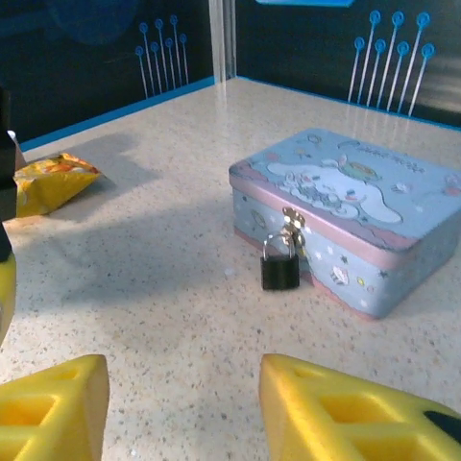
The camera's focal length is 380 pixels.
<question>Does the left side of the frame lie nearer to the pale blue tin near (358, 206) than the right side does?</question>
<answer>No</answer>
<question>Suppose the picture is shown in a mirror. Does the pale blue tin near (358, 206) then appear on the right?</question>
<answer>No</answer>
